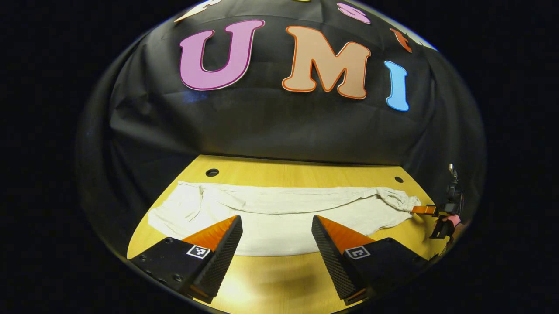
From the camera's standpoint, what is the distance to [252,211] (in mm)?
231

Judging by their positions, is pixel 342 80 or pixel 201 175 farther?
pixel 201 175

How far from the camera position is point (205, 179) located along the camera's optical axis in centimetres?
28.1

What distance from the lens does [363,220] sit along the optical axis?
0.222 metres

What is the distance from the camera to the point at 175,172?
0.325 meters

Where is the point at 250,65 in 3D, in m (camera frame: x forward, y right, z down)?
(0.179, -0.047, -0.179)

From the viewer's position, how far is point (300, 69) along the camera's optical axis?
0.602ft

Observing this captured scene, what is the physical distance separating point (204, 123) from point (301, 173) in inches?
9.87

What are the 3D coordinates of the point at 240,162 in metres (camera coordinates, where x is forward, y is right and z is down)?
(0.332, -0.094, 0.008)

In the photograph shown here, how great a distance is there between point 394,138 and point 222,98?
16.82 inches

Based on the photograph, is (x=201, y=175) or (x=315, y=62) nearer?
(x=315, y=62)

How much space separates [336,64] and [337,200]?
29.5 centimetres

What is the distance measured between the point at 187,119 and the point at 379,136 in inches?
17.76

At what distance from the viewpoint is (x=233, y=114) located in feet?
0.815

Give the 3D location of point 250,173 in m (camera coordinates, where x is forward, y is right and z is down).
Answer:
(0.307, -0.065, 0.035)

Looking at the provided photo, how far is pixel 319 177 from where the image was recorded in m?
0.310

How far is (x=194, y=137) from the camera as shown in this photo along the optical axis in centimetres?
28.5

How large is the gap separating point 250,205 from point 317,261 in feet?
0.549

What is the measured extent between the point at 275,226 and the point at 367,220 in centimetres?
18.9

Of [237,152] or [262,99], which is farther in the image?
[237,152]

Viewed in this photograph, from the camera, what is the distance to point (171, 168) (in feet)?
1.011
